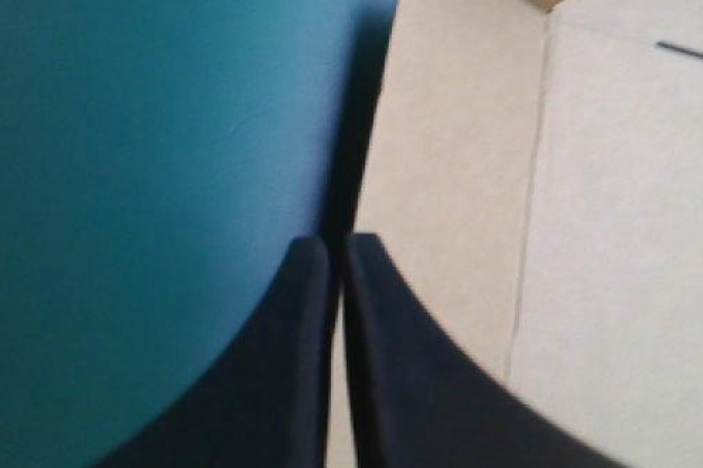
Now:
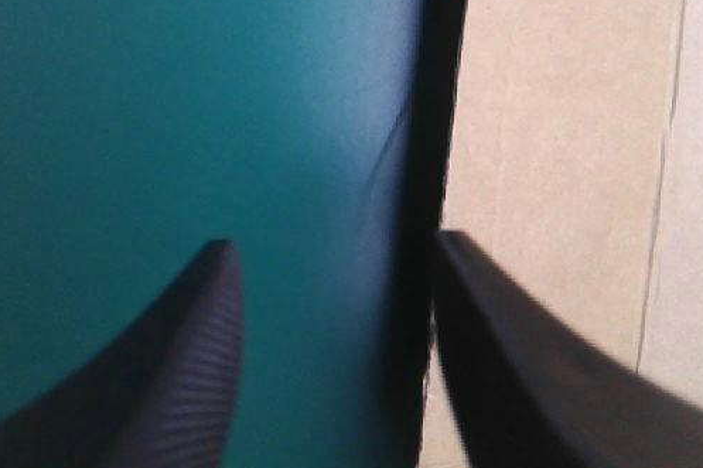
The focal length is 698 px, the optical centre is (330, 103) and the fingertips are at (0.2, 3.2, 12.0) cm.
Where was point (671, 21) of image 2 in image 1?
[514, 252]
